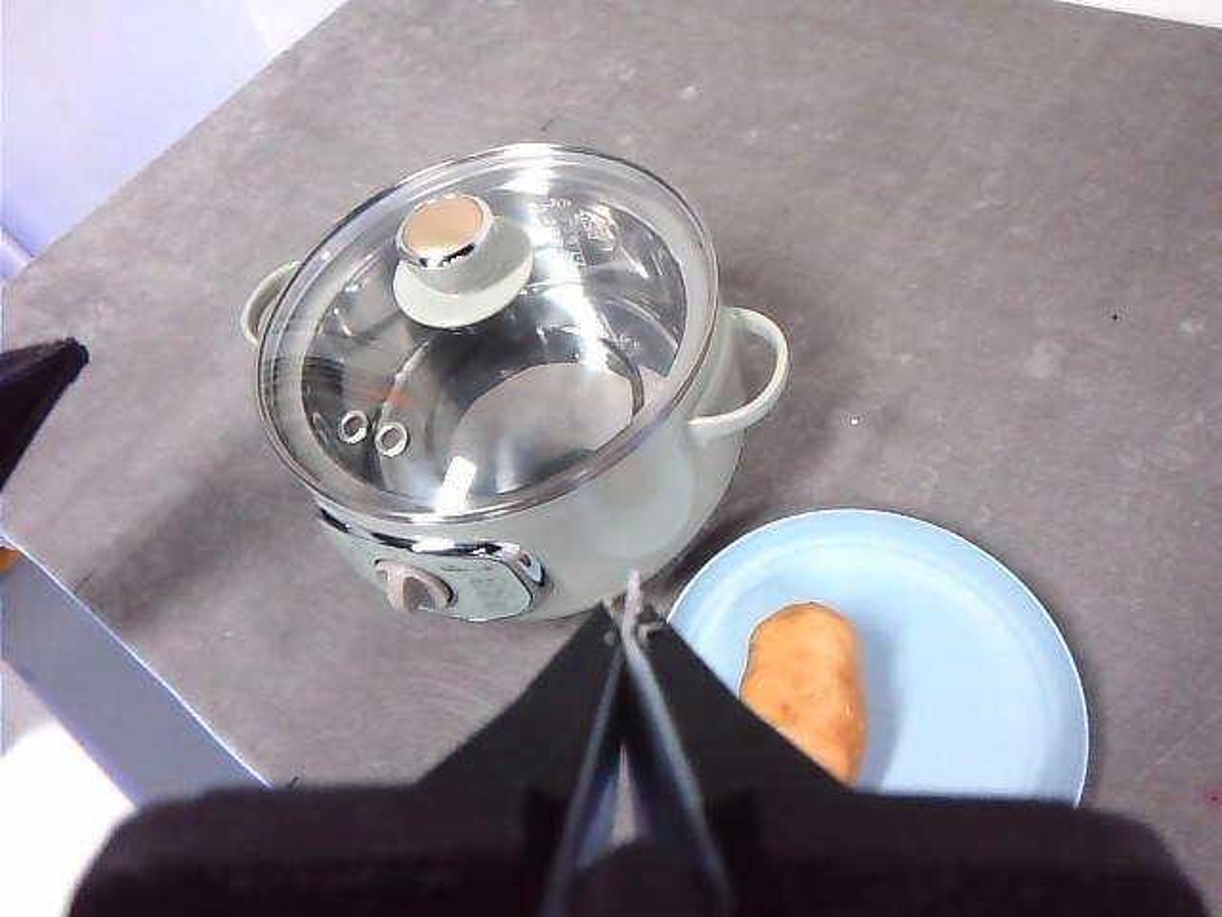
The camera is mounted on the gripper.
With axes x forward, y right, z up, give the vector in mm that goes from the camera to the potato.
(387, 81, -103)
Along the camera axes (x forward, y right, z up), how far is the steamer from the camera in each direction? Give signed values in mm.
(425, 17, -23)
